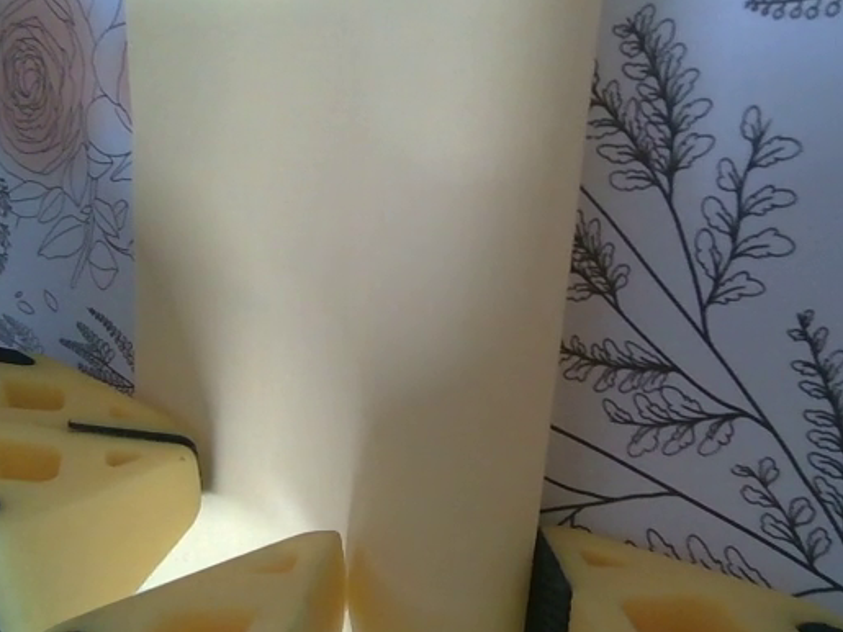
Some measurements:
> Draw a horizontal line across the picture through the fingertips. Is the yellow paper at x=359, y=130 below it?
no
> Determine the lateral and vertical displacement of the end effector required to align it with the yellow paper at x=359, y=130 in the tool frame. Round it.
1 cm to the left, 6 cm up
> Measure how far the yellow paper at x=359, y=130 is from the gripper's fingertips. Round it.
~6 cm
